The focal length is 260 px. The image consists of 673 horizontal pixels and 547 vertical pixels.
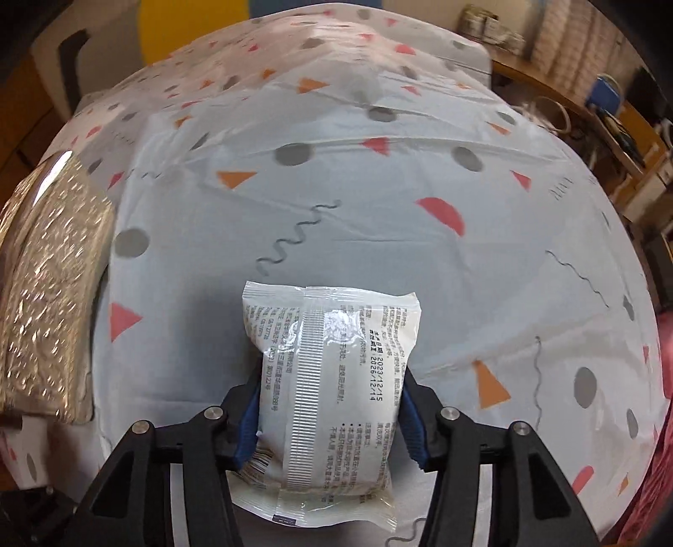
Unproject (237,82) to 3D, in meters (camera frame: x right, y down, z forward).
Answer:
(-0.133, -0.300, 0.258)

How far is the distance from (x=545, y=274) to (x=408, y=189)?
121 millimetres

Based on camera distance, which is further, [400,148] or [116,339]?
[400,148]

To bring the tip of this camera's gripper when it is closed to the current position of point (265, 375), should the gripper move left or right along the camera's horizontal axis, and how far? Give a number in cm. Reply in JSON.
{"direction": "left", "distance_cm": 2.5}

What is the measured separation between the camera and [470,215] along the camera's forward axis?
0.16m

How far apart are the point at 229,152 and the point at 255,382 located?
0.19 meters

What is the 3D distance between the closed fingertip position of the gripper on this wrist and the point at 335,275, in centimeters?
4.8

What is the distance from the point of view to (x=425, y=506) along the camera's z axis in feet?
0.30

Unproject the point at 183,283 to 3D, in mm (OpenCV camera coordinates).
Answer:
(-90, -6, 140)

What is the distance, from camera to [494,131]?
20.6 cm

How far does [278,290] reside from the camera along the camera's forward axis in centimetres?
11.7

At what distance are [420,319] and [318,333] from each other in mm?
61

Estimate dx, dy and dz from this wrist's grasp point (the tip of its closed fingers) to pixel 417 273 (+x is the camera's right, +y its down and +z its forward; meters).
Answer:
(0.048, -0.048, 0.012)

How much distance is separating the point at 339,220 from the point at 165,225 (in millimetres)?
126

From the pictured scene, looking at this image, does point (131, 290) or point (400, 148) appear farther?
point (400, 148)

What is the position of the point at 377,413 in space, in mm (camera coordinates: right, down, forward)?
(17, 43, 85)

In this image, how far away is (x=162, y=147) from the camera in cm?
19.3

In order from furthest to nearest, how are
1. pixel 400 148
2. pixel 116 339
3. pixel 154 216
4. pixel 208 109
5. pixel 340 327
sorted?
pixel 208 109 > pixel 400 148 > pixel 154 216 > pixel 116 339 > pixel 340 327

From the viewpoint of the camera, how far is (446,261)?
14.4cm

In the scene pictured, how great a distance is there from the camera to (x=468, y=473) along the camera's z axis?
0.160 feet

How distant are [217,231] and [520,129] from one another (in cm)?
36.8

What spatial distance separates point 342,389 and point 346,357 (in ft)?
0.04

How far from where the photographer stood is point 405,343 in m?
0.10

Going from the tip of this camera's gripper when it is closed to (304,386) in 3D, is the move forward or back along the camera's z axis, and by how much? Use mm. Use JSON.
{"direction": "back", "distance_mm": 42}

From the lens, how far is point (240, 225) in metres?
0.16

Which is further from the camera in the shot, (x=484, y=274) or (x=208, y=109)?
(x=208, y=109)

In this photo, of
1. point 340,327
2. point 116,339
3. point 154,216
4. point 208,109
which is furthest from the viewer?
point 208,109
